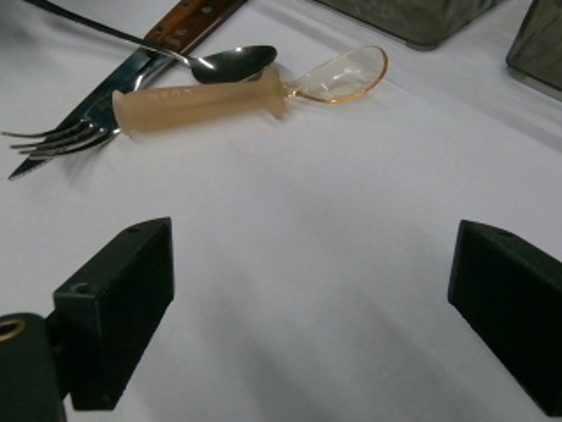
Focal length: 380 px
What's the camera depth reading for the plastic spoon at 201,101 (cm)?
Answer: 18 cm
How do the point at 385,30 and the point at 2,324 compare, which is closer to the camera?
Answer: the point at 2,324
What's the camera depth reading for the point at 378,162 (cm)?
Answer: 16 cm
